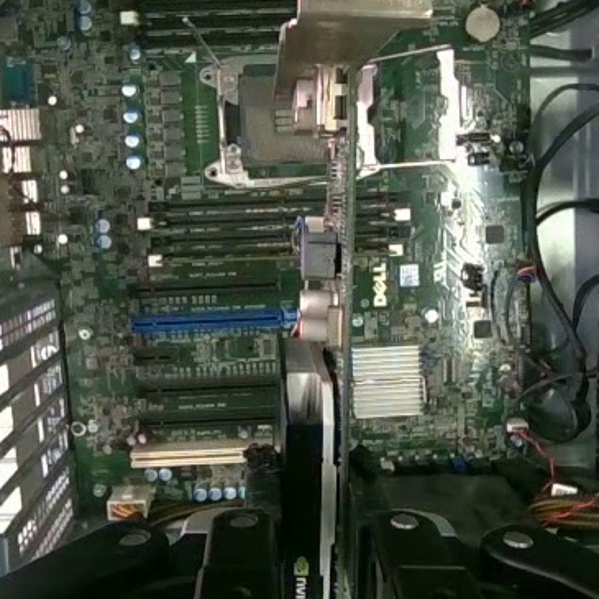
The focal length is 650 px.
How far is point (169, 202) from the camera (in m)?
0.377
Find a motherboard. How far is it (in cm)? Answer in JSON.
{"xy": [173, 186], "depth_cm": 38.1}
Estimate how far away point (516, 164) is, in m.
0.384
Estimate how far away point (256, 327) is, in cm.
39.3
